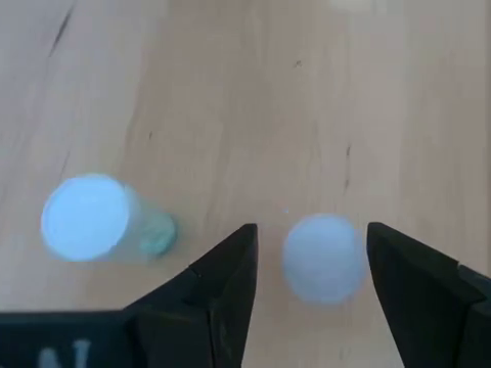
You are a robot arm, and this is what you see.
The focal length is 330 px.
<question>Checking alignment with the white cap at pixel x=87, y=216: does the arm go left or right?</question>
<answer>Left</answer>
<question>Could you estimate how far the white cap at pixel x=87, y=216 is from the camera?</question>
<answer>10.1 cm</answer>
<question>Is it an upward or downward move in the gripper's image to point at the white cap at pixel x=87, y=216?</question>
<answer>Up</answer>
